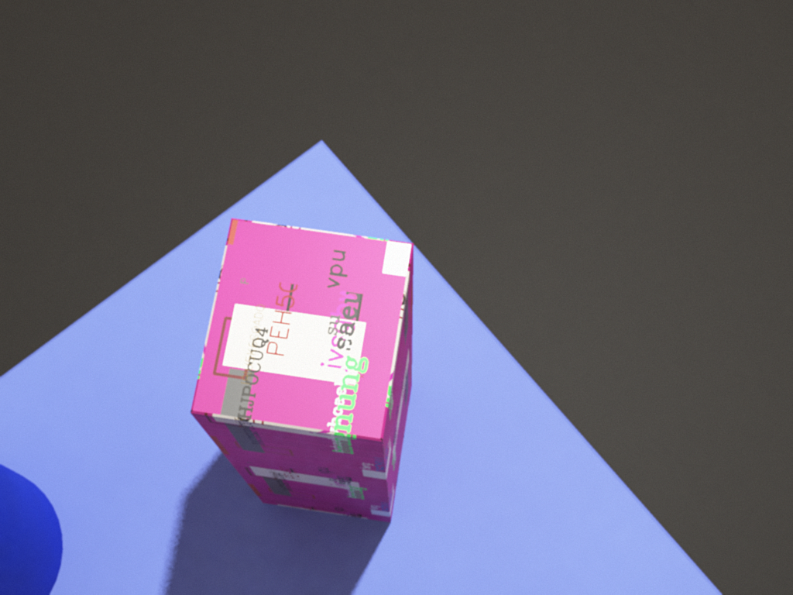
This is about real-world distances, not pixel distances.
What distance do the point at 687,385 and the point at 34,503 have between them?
94.2 cm

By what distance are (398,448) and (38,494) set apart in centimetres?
18.9

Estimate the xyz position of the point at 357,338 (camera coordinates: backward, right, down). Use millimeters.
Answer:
(-418, -14, 15)

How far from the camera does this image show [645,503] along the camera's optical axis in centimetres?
132.8

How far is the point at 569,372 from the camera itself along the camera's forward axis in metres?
1.376

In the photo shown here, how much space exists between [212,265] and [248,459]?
195 mm

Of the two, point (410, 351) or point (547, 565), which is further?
point (547, 565)

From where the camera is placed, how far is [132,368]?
2.106 ft

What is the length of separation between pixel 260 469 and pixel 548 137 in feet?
3.377

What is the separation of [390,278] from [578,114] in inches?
43.37

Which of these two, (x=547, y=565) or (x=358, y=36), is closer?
(x=547, y=565)

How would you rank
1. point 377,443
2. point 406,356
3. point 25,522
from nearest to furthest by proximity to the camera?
point 377,443 → point 406,356 → point 25,522

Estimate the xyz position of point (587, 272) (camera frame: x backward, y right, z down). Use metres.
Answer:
(-1.414, 0.229, -0.030)

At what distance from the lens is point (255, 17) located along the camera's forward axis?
1.526 metres

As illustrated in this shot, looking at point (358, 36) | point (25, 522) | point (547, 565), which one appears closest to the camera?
point (25, 522)

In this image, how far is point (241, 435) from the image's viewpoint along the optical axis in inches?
17.27

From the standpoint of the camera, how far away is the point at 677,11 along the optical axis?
1.523 metres

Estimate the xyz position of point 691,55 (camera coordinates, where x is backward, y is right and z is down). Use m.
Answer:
(-1.503, 0.377, -0.309)

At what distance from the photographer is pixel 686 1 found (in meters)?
1.527

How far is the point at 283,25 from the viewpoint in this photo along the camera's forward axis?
1522 millimetres

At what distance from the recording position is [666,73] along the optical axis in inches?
58.87

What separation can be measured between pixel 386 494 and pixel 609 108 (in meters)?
1.047
